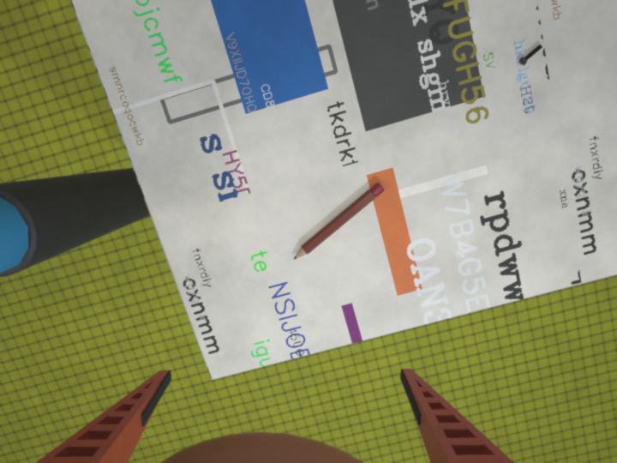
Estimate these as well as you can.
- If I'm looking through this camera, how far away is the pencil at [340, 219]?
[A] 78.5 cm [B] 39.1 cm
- [B]
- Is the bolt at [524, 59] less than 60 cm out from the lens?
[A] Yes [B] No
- [A]
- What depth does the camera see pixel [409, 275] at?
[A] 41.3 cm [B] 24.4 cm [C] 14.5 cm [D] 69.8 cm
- [A]
